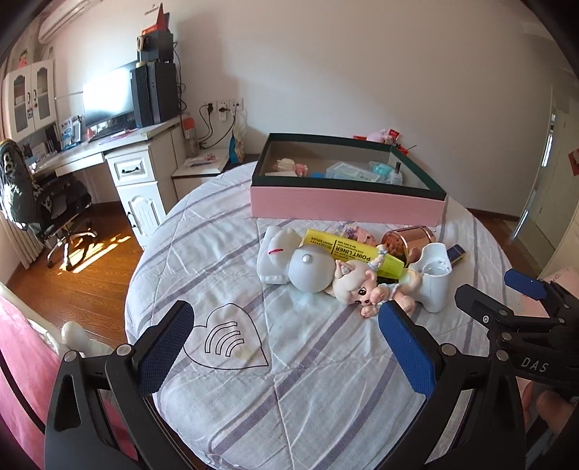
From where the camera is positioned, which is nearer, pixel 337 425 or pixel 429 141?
pixel 337 425

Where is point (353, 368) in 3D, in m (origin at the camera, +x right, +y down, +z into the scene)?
(0.052, 0.099, 0.141)

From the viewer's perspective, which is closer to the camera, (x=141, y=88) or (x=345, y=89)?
(x=141, y=88)

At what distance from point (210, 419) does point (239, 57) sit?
1544 millimetres

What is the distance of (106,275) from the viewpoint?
106.0cm

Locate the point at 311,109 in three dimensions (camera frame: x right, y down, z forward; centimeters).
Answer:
(17.3, -81.9, 125.2)

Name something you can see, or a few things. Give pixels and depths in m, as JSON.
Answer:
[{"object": "brown wooden floor", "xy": [94, 250], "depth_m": 1.224}]

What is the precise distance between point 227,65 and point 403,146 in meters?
1.340

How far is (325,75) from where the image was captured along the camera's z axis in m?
1.104

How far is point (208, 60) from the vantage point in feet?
3.285

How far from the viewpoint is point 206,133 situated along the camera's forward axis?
1.298m

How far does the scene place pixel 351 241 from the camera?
21.1 cm

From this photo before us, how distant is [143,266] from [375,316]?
0.817 ft

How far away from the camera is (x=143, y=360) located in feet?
0.193

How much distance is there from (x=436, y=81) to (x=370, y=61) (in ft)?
1.841

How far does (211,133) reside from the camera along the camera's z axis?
4.281ft

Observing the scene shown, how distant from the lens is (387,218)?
0.288 m

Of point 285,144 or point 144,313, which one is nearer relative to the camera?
point 144,313
